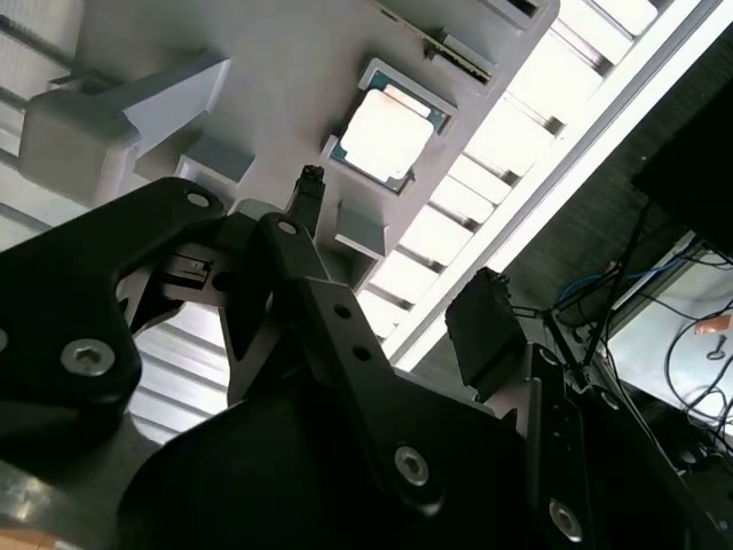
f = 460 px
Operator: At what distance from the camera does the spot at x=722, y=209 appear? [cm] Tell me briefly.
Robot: Somewhere near 91.2 centimeters.
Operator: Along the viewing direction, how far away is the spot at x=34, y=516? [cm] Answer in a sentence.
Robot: I'd estimate 5.2 centimeters.
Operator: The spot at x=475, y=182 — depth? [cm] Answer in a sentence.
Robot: It's 29.6 centimeters away.
